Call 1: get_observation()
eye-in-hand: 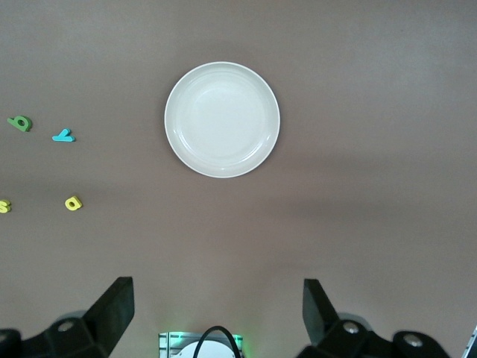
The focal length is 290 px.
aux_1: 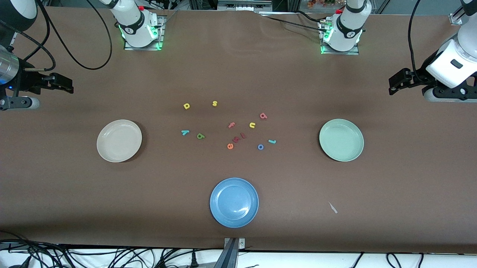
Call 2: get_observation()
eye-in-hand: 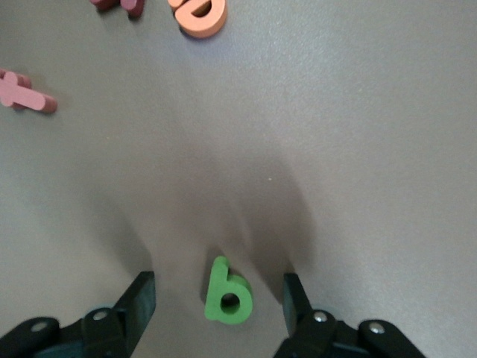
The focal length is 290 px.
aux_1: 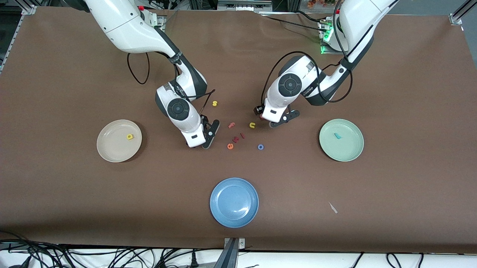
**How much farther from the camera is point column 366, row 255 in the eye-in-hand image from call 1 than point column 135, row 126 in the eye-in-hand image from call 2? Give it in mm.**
474 mm

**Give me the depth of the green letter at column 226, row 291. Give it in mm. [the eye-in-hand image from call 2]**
~147 mm

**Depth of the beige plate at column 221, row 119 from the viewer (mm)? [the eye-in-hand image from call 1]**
~513 mm

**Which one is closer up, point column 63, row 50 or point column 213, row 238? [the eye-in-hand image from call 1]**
Point column 63, row 50

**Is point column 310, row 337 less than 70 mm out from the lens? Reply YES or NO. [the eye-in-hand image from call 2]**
NO

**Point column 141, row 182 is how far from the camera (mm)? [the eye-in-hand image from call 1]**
~551 mm

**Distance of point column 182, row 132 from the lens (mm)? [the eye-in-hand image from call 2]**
~147 mm

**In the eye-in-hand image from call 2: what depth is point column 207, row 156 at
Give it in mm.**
~147 mm

